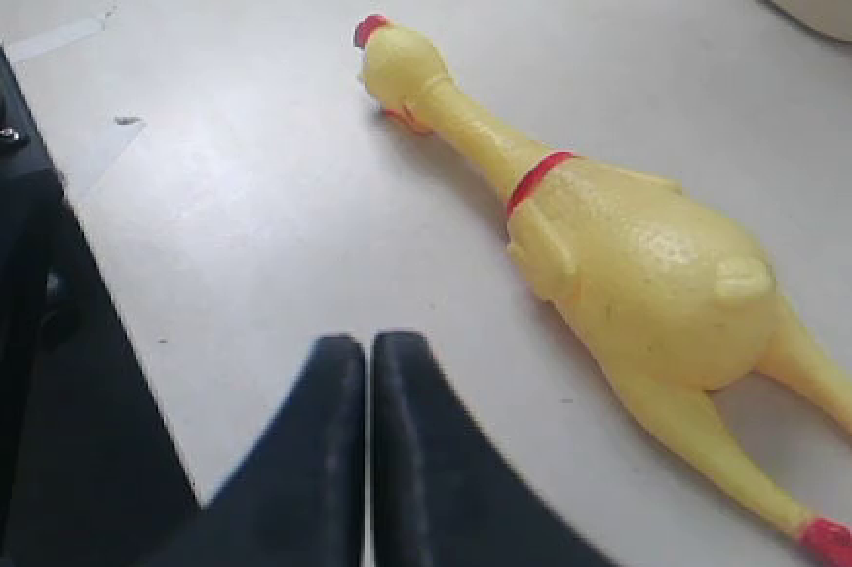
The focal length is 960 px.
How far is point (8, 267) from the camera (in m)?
0.51
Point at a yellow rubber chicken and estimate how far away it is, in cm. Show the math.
Location: (667, 289)
Edges: (594, 355), (741, 228)
Size in the image = sqrt((741 - 594)^2 + (355 - 228)^2) = 194 px
Physical size ≈ 8.3 cm
Depth = focal length * physical size / size in the image = 960 * 8.3 / 194 = 41.1 cm
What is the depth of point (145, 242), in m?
0.52
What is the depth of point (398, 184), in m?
0.53
